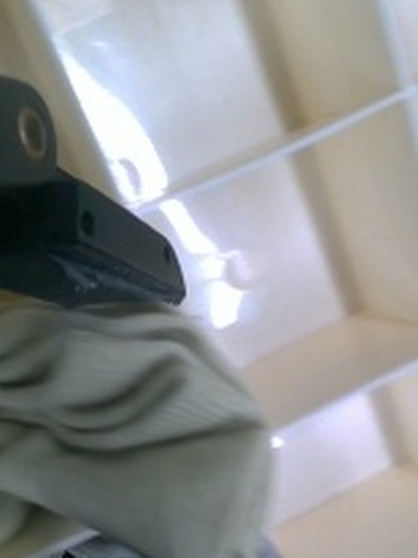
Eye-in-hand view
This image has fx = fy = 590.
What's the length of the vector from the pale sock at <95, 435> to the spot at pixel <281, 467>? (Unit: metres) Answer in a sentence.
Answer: That's roughly 0.108 metres.
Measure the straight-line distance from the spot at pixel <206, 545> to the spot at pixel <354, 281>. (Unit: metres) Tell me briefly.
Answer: Straight line: 0.114 metres.
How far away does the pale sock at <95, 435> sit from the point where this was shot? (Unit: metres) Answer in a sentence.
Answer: Its depth is about 0.092 metres.
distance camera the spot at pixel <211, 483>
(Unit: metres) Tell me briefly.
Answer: Roughly 0.088 metres from the viewpoint.
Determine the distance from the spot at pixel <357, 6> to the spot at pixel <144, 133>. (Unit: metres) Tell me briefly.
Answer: Around 0.059 metres, point to point.
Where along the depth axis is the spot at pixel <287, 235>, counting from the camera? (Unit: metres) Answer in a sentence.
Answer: It's roughly 0.176 metres from the lens.
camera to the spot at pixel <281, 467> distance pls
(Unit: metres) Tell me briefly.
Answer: Roughly 0.184 metres from the viewpoint.
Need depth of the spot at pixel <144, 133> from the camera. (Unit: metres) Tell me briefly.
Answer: Looks like 0.164 metres.
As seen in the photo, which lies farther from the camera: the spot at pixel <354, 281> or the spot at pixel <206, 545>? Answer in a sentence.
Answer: The more distant is the spot at pixel <354, 281>.
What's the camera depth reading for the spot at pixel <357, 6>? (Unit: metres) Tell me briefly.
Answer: Roughly 0.133 metres from the viewpoint.
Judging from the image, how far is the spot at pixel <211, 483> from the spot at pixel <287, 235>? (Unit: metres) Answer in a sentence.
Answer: I'd say 0.101 metres.
